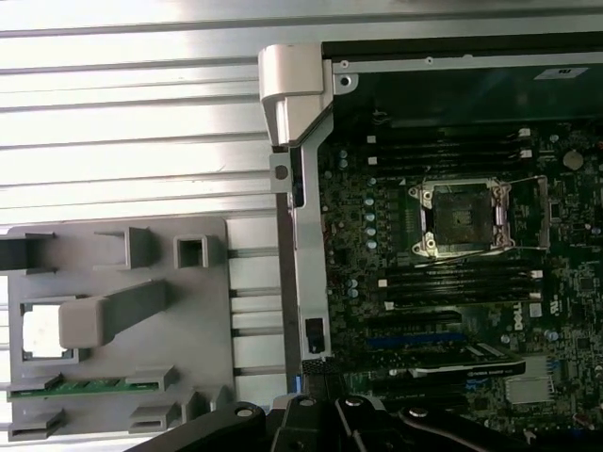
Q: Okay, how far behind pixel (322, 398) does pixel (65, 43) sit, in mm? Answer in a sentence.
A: The depth of pixel (65, 43) exceeds that of pixel (322, 398) by 257 millimetres.
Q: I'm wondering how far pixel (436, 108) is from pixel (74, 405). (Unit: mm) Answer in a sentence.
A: The vector from pixel (74, 405) to pixel (436, 108) has a length of 440 millimetres.
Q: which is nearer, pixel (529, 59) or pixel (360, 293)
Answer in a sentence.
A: Between pixel (529, 59) and pixel (360, 293), the one that comes first in depth is pixel (529, 59).
